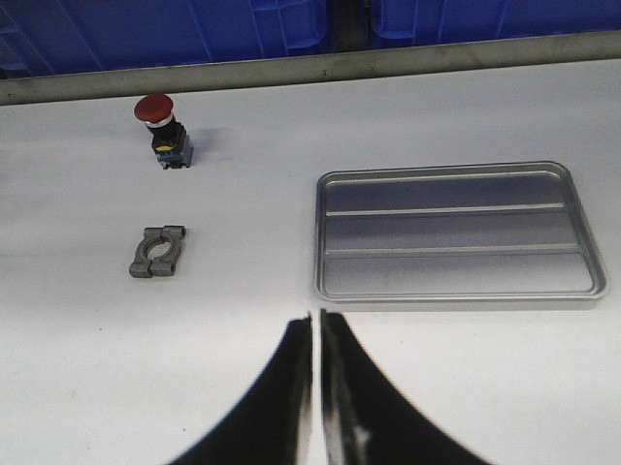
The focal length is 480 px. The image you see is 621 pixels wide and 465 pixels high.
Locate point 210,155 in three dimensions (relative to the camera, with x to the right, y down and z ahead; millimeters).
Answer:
(-107, -72, 524)

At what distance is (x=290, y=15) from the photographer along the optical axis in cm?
51.6

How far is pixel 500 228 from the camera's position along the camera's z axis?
0.419 meters

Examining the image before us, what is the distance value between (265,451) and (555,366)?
0.346 m

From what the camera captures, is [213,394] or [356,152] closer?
[213,394]

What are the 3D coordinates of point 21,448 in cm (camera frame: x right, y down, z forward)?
(-21.4, 17.0, 36.0)

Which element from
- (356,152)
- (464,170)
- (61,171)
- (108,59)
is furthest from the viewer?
(108,59)

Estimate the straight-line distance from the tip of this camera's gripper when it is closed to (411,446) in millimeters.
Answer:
53

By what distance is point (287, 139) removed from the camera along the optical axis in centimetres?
52.4

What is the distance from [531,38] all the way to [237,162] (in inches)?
13.62

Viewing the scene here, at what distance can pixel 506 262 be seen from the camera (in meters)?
0.399

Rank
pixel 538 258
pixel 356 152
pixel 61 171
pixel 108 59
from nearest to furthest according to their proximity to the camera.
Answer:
pixel 538 258, pixel 356 152, pixel 61 171, pixel 108 59

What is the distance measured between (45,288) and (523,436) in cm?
41.4

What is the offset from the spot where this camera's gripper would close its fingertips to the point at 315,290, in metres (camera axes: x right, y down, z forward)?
(0.004, 0.026, 0.285)

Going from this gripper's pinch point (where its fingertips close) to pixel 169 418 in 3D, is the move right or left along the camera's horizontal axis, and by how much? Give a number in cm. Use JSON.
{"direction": "left", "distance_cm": 10.6}

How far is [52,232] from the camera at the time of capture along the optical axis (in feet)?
1.588

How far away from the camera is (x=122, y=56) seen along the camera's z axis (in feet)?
1.876

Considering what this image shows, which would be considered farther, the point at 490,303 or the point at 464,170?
the point at 464,170

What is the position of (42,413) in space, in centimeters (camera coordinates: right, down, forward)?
(-20.6, 14.9, 37.4)

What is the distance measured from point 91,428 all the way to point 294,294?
0.601ft

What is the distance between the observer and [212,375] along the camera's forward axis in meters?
0.375

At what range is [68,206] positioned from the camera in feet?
1.652

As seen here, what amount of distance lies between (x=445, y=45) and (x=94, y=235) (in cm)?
42.4

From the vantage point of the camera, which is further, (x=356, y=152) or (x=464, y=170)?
(x=356, y=152)

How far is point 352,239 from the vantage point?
432mm

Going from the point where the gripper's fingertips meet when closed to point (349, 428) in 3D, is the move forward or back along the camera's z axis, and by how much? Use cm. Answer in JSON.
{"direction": "back", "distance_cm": 4.7}

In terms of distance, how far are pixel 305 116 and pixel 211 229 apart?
0.576 ft
